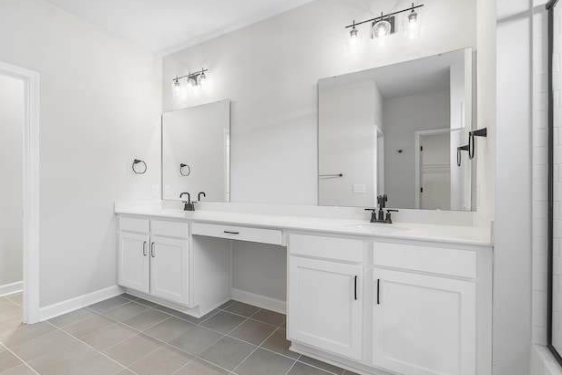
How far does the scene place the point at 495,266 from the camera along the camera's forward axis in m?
1.25

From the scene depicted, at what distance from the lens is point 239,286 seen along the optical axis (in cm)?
274

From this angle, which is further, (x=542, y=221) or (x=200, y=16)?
(x=200, y=16)

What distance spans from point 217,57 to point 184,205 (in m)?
1.69

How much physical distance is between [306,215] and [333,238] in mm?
708

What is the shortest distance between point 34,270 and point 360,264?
2677 millimetres

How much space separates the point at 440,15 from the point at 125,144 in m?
3.14

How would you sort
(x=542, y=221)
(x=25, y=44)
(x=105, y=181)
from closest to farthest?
1. (x=542, y=221)
2. (x=25, y=44)
3. (x=105, y=181)

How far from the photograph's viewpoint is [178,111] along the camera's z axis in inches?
127

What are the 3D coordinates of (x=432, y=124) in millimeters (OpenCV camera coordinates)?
(1079, -447, 1911)

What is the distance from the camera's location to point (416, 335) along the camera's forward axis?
1.43 meters

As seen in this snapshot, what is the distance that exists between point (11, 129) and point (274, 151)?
298cm

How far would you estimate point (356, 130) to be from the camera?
7.05 ft

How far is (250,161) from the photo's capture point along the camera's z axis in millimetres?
2683

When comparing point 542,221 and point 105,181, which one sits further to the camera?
point 105,181

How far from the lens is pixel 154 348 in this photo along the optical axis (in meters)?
1.90

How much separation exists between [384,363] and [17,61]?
3.48 m

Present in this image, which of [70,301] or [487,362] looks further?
[70,301]

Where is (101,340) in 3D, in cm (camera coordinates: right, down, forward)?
(-135, 115, 201)

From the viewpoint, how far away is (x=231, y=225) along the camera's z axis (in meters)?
2.10

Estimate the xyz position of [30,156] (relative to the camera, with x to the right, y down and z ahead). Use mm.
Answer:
(-2116, -260, 2277)

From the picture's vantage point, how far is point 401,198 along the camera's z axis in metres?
2.00

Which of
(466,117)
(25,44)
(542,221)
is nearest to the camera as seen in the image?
(542,221)
